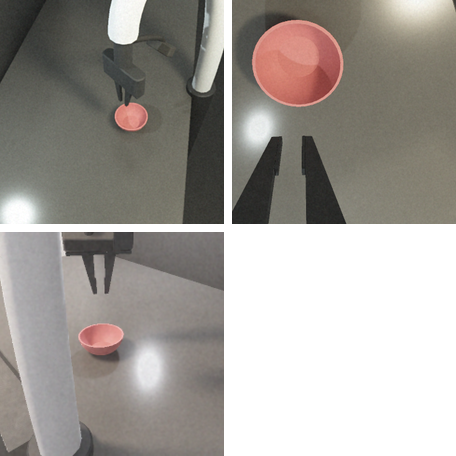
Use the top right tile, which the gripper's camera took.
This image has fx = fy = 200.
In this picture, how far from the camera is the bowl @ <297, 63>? about 23.6 cm
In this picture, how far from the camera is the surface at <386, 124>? about 32.0 cm
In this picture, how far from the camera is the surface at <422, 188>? about 43.5 cm
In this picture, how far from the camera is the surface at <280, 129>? about 29.1 cm
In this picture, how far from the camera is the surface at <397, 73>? about 27.4 cm
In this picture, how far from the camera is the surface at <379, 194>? about 42.6 cm
